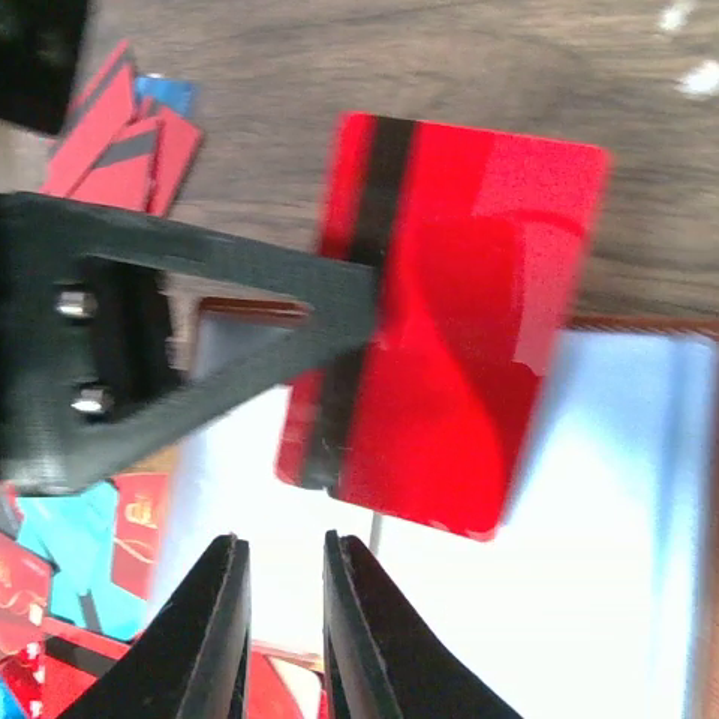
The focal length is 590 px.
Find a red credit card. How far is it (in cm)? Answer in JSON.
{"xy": [409, 426], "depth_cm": 12.7}
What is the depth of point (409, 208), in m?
0.122
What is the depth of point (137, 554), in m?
0.243
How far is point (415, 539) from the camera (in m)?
0.152
